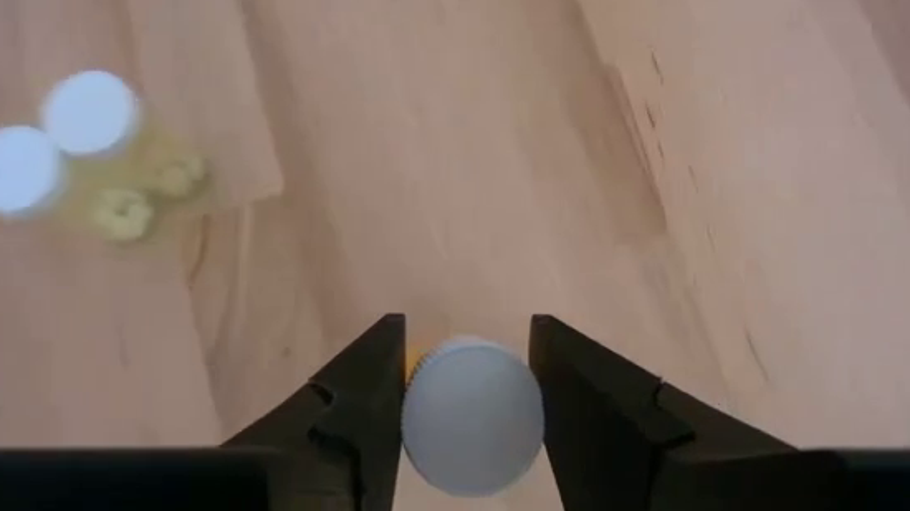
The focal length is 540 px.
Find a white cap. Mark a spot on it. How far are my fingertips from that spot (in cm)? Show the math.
Where the fingertips would meet: at (474, 333), depth ≈ 10.9 cm
White cap: at (431, 415), depth ≈ 9.0 cm
Forward = object depth - fingertip depth = 9.0 - 10.9 = -1.9 cm
Right of the fingertips ≈ -0.9 cm
Down from the fingertips ≈ 1.1 cm
Total distance = √(forward² + right² + down²) = √((-1.9)² + (-0.9)² + 1.1²) = 2.4 cm
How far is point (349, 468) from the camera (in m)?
0.057
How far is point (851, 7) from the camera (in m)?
0.226
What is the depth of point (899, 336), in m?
0.202
